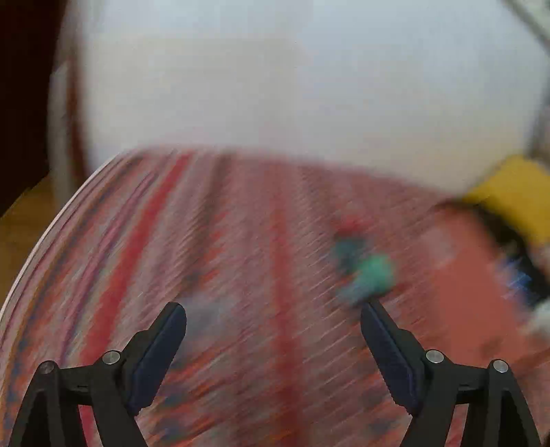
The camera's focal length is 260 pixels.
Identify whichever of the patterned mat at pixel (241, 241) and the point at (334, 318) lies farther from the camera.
The patterned mat at pixel (241, 241).
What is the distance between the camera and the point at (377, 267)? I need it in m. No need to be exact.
Roughly 0.36 metres.
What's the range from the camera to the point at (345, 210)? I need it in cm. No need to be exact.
Roughly 46 centimetres.
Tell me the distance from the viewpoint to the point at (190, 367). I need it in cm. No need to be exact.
Roughly 21 centimetres.
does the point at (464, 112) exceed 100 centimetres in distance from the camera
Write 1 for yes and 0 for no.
0
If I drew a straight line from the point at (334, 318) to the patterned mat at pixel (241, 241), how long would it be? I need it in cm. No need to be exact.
Roughly 16 centimetres.
